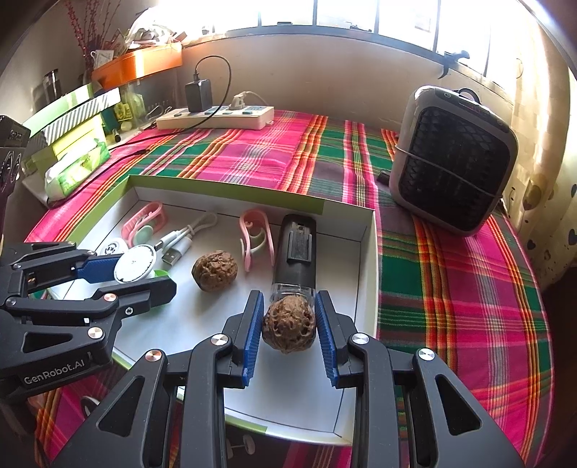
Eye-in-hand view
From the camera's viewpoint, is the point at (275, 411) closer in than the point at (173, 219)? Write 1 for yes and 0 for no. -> 1
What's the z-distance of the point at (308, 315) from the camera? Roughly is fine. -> 0.11 metres
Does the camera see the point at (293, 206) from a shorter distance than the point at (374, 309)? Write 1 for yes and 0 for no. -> 0
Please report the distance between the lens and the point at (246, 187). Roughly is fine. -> 0.16 metres
